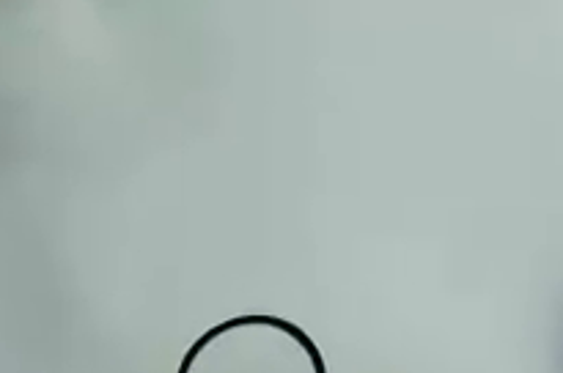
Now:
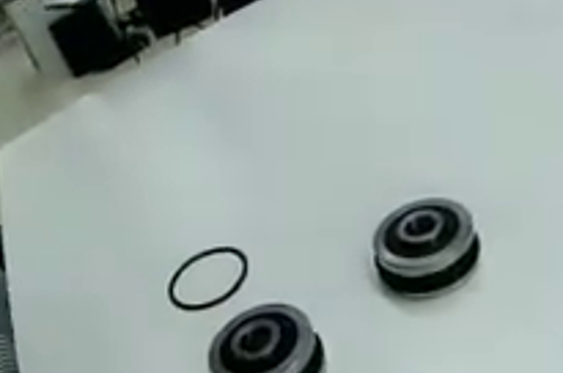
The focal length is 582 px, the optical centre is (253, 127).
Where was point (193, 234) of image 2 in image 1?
[183, 281]
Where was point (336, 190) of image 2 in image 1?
[438, 196]
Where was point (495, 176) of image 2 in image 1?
out of view
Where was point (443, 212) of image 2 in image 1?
out of view
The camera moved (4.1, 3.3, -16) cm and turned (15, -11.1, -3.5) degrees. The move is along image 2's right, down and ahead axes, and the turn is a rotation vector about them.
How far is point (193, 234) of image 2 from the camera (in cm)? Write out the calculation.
Match in image 1: (183, 281)
Lens distortion: too large to triangulate
Depth ≈ 32.3 cm
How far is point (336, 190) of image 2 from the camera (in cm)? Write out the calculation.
Match in image 1: (438, 196)
Lens distortion: too large to triangulate
Depth ≈ 30.6 cm
